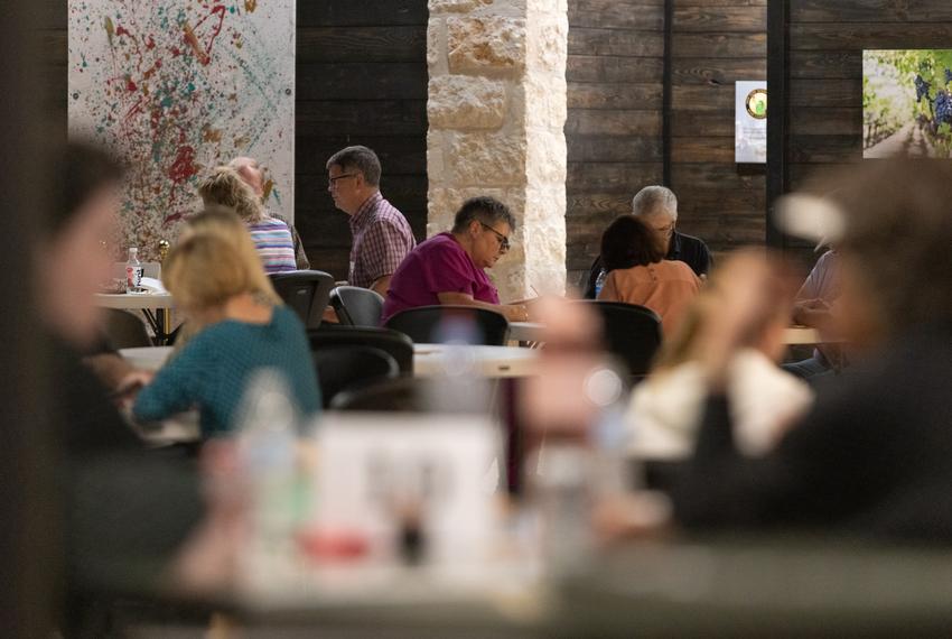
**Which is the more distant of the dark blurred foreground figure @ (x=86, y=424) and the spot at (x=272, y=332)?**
The spot at (x=272, y=332) is the farther one.

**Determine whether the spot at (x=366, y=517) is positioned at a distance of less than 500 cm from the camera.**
yes

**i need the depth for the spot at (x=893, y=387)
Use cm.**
Depth: 409.6 cm.

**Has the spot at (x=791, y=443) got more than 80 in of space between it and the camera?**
yes

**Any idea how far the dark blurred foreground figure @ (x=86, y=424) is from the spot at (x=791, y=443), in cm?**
It comes to 133.5 cm.

